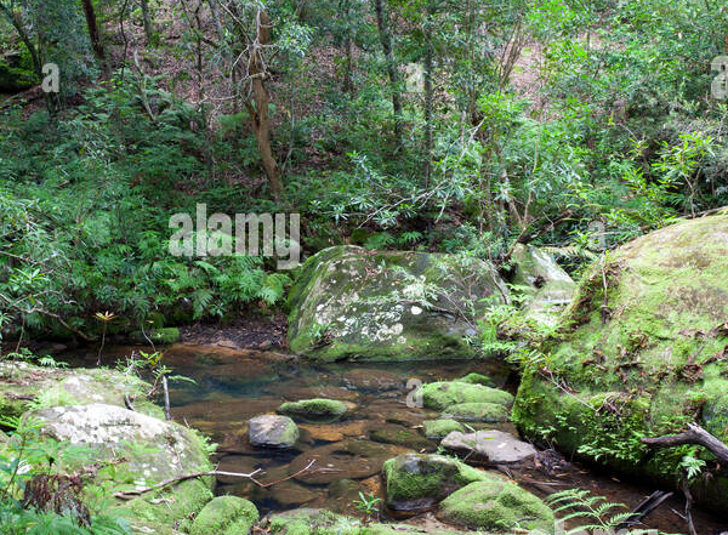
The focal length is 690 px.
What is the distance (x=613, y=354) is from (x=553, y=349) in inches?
21.6

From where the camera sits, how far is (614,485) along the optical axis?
5854mm

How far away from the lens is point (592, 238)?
9328mm

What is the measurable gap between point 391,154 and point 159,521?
10753mm

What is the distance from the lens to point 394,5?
517 inches

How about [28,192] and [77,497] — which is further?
[28,192]

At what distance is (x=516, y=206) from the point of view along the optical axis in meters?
12.3

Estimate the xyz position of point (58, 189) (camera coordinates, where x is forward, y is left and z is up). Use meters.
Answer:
(11.45, 5.43, 1.38)

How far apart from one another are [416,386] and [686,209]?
7.07 metres

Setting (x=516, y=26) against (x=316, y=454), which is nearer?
(x=316, y=454)

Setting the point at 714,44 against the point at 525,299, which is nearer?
the point at 525,299

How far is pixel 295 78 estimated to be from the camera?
13158 mm

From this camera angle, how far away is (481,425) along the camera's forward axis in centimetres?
715

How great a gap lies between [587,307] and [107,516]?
5.06 m

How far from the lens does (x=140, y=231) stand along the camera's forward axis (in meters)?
11.5

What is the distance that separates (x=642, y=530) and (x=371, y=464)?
258 centimetres

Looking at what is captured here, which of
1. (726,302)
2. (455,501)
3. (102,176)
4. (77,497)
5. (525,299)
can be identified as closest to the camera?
(77,497)

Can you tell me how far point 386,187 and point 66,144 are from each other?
6120 millimetres

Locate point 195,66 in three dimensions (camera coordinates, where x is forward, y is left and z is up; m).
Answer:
(14.47, 3.67, 4.31)

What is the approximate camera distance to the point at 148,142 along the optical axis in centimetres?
1365

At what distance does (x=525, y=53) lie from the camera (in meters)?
17.2

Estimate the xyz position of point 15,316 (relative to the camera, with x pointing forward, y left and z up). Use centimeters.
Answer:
(833, 460, -64)

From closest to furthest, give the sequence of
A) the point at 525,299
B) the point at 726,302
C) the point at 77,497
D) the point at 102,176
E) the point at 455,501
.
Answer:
the point at 77,497 → the point at 455,501 → the point at 726,302 → the point at 525,299 → the point at 102,176
